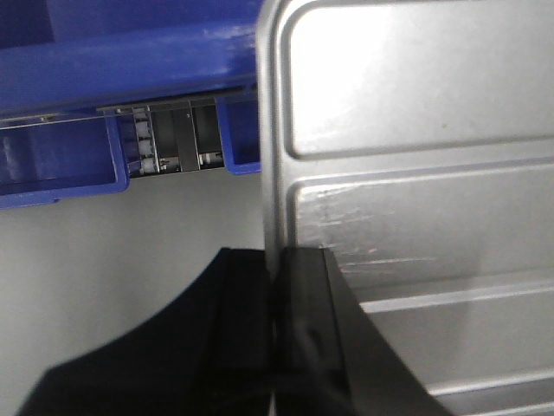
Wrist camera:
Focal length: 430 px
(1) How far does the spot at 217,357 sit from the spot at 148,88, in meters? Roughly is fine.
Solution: 0.10 meters
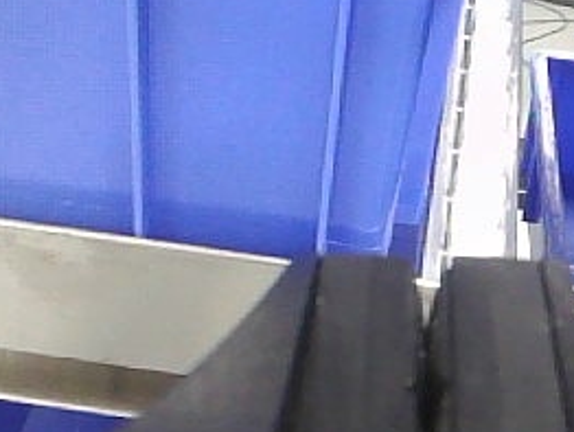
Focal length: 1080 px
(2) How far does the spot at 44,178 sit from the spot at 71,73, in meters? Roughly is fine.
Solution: 0.05 meters
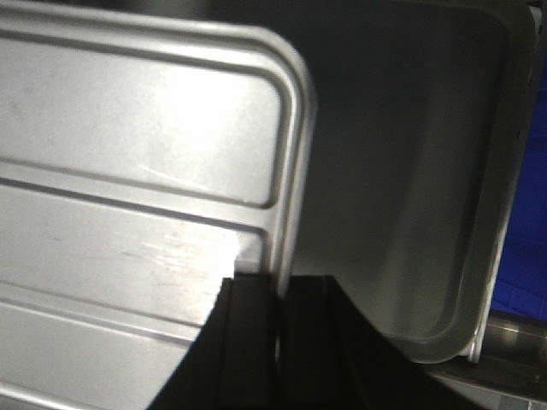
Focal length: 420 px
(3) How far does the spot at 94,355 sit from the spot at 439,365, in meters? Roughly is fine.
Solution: 0.22 meters
